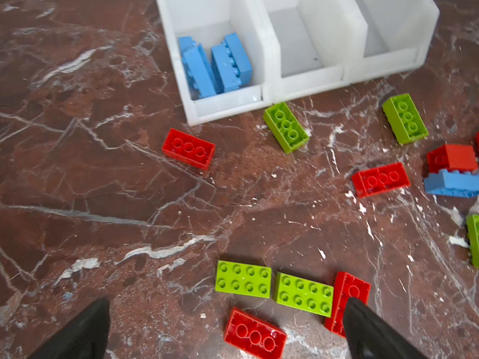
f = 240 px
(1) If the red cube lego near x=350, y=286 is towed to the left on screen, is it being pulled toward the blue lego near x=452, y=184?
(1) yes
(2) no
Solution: 2
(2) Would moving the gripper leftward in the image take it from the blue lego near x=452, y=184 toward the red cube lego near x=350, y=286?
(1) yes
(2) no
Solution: 1
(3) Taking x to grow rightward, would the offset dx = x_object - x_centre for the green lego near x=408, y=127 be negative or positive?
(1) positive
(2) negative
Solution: 1
